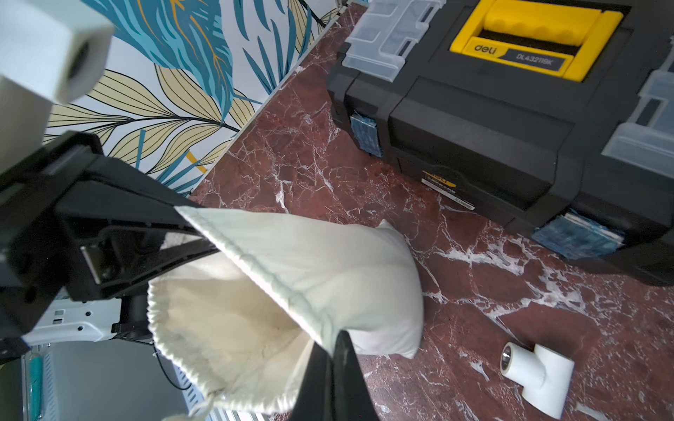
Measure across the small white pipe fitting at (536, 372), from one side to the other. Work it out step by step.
Physical size: about 6.2 cm
Edges: (524, 399), (548, 348)
Size in pixels = sqrt((548 - 524)^2 + (399 - 348)^2) = 56 px
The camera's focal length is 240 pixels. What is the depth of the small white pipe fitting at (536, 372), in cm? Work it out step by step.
Depth = focal length * physical size / size in pixels = 240 * 6.2 / 56 = 26.6 cm
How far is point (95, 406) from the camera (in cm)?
53.8
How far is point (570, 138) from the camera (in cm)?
19.6
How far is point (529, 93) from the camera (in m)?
0.216
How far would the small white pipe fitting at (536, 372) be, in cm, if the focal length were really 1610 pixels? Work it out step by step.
Depth = focal length * physical size / size in pixels = 1610 * 6.2 / 56 = 178.2 cm
